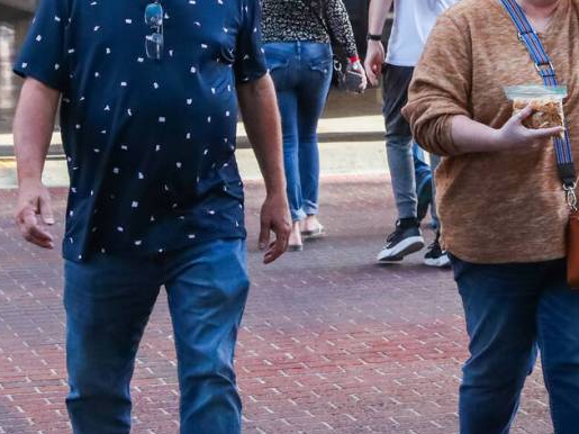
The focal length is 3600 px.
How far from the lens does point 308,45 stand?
18118 mm

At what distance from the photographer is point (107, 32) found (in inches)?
344

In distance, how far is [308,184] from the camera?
1917 cm

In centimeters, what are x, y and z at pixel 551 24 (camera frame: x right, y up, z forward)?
(68, 50, 941)

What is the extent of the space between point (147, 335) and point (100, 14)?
20.1ft

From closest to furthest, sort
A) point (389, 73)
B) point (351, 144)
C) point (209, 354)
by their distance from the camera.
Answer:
point (209, 354) < point (389, 73) < point (351, 144)

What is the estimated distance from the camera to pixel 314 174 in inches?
752

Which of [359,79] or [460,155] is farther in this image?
[359,79]

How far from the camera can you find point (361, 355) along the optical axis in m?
14.1

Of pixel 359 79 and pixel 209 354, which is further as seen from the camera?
pixel 359 79

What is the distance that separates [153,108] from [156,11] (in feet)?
0.77

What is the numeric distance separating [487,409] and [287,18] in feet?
28.3

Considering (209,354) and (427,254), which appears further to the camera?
(427,254)

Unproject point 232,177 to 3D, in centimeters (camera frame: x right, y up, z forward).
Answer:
(-15, 10, 914)

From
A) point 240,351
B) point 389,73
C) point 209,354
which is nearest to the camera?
point 209,354

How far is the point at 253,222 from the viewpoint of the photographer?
20.7 metres

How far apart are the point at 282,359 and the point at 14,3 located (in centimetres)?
4776

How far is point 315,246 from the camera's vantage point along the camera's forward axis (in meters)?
19.0

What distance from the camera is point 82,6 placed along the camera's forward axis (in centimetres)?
880

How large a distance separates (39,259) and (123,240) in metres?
9.57

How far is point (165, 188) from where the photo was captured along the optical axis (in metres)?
8.85

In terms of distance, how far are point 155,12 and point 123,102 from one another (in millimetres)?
232

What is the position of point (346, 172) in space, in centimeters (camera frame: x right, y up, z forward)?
(40, 31, 2484)
